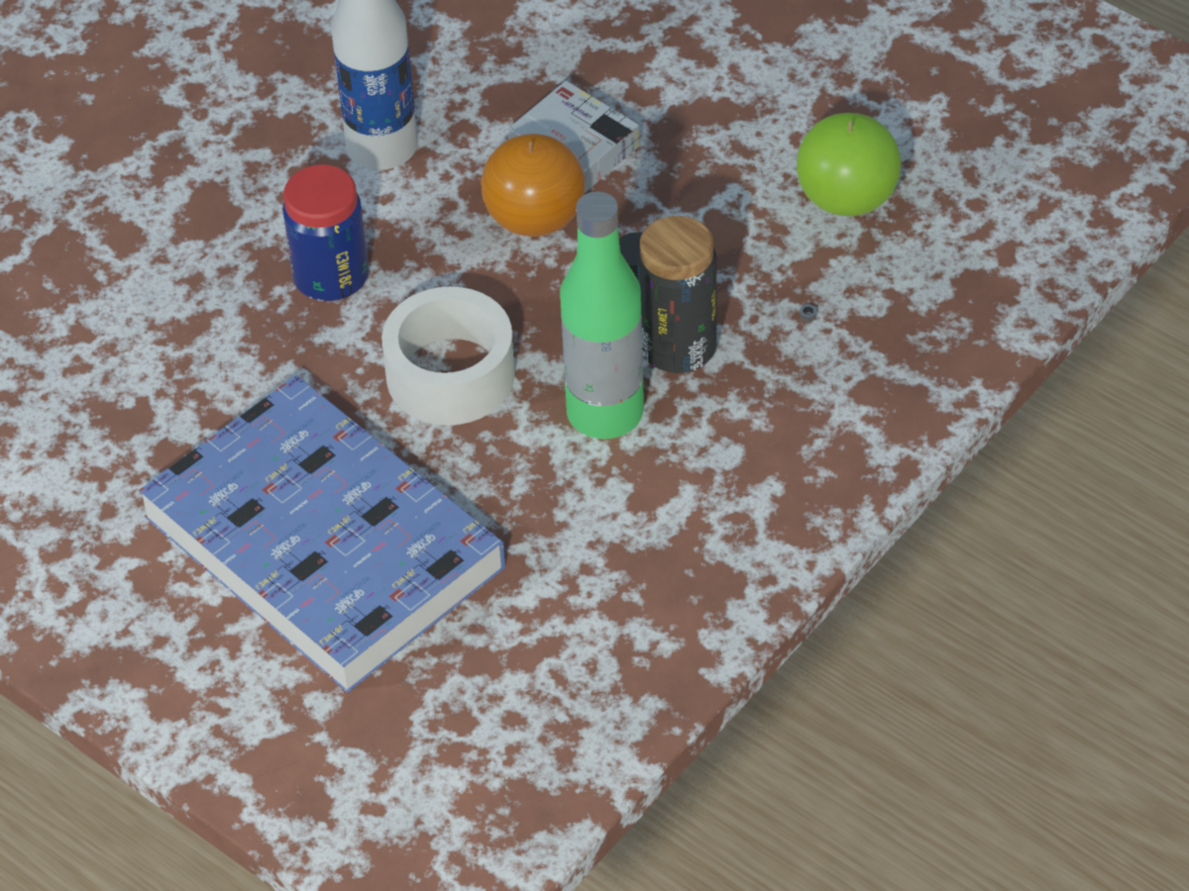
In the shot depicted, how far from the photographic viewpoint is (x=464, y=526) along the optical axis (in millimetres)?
2533

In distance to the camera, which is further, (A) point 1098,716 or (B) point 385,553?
(A) point 1098,716

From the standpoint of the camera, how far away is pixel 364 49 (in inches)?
106.39

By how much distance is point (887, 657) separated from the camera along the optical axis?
3.565 metres

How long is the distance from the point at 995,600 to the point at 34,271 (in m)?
1.265

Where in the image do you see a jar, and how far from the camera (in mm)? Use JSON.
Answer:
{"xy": [325, 233], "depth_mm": 2653}

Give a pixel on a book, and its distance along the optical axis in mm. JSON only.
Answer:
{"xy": [322, 532], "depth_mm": 2533}

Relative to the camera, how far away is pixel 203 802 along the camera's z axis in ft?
7.959

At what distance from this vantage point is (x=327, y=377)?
267.1 centimetres

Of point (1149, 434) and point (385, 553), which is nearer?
point (385, 553)

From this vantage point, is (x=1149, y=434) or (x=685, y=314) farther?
(x=1149, y=434)

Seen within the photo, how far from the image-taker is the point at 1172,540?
3.651 meters

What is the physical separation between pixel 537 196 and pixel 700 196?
0.154 meters

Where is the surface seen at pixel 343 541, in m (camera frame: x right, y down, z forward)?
(-0.187, 0.071, 2.528)

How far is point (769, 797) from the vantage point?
3.460m

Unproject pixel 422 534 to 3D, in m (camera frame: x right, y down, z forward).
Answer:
(-0.128, 0.066, 2.530)

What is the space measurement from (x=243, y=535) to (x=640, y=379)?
326mm

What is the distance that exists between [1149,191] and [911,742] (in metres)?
0.899

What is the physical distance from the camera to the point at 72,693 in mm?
2488
